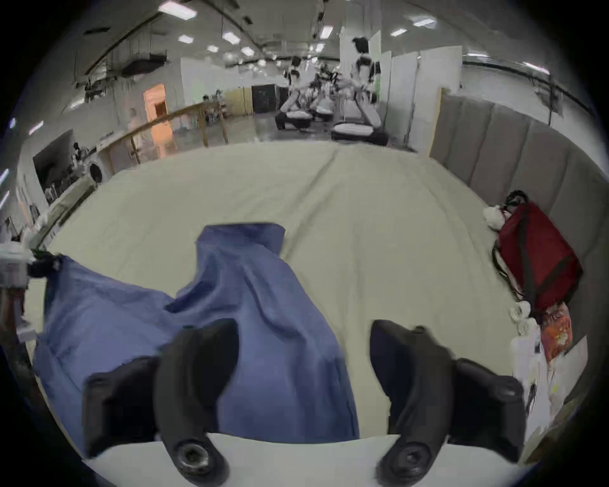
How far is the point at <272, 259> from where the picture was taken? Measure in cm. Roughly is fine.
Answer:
21 centimeters
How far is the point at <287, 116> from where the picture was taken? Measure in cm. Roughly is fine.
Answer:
278 centimeters
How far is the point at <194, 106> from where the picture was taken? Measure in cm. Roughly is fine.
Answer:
107 centimeters
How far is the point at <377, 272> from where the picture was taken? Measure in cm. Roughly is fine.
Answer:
22 centimeters
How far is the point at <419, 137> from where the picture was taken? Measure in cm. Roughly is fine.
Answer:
201 centimeters
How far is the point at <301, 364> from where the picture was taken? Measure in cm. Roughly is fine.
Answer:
13 centimeters
